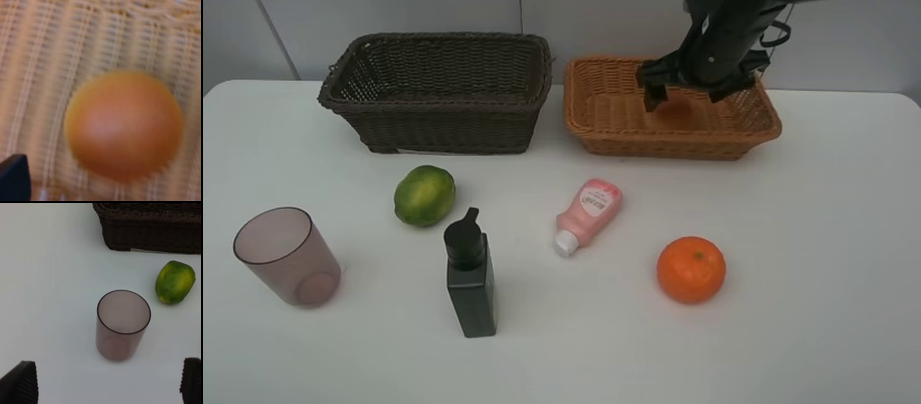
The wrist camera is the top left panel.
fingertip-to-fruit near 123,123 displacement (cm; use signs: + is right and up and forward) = -0.4, +0.5, +3.0
